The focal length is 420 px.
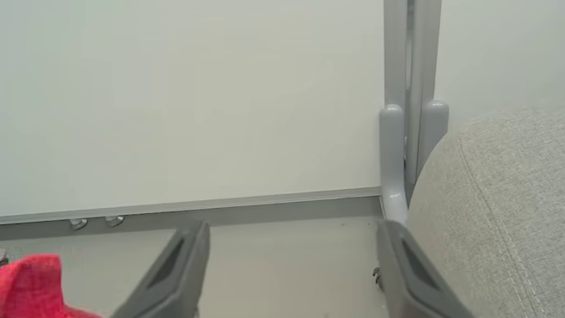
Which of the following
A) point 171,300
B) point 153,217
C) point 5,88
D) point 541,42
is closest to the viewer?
point 171,300

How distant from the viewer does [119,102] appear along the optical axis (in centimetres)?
71.7

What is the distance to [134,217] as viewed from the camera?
3.036ft

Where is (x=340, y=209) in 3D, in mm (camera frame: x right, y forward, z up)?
(117, 842, -102)

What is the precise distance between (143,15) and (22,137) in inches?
13.34

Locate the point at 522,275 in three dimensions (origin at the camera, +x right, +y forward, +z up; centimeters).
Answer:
(14.6, 25.1, -7.1)

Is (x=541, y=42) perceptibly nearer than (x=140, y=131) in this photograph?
Yes

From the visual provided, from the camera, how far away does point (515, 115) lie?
391 millimetres

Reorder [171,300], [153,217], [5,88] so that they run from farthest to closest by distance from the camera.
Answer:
[153,217] → [5,88] → [171,300]

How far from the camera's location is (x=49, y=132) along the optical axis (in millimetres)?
756

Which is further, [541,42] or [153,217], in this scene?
[153,217]

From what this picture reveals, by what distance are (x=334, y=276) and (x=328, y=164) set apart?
0.20 m

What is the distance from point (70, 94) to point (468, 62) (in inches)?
25.15

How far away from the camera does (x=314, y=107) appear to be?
27.56 inches

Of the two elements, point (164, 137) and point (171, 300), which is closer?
point (171, 300)

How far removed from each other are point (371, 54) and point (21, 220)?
77.2 cm

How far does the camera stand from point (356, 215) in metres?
0.82

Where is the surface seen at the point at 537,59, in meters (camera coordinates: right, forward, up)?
(0.375, 0.635, 0.146)

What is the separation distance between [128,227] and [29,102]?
31.9 centimetres

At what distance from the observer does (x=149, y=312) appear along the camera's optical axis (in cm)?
7.8

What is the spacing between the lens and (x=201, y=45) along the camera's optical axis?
0.66m

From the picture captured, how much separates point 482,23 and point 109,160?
655mm

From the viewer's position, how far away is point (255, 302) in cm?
67.0
